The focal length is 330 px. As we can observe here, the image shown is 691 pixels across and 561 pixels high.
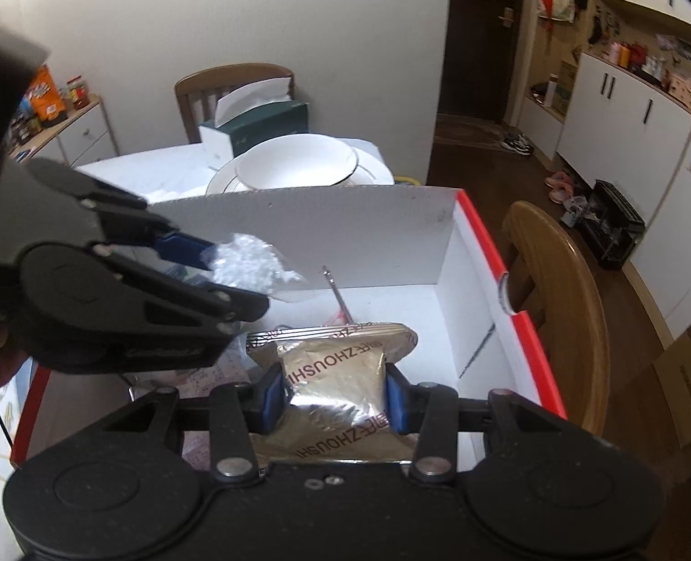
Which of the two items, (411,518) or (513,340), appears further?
(513,340)

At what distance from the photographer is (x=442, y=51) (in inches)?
36.75

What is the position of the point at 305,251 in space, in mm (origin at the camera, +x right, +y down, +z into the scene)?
(-33, -24, 277)

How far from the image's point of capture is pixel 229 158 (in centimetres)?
42.3

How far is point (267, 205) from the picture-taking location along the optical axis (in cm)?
24.2

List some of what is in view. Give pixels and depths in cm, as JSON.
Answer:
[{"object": "foil pouch", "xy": [338, 380], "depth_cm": 12.4}]

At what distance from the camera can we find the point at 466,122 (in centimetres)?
252.4

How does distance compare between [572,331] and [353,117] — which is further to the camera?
[353,117]

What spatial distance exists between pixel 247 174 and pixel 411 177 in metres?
1.144

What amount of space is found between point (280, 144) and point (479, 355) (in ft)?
0.918

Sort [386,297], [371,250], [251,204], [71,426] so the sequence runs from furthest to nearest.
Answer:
[386,297], [371,250], [251,204], [71,426]

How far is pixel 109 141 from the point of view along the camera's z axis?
1.047 meters

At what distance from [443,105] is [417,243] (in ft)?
9.088

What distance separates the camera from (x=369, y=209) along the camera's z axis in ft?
0.824

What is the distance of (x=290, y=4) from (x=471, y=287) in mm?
1095

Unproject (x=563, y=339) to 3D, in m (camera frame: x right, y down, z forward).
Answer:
(0.225, 0.058, 0.292)

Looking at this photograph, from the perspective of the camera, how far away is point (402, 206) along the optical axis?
25.0 centimetres

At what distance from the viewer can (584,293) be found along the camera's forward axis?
278 mm
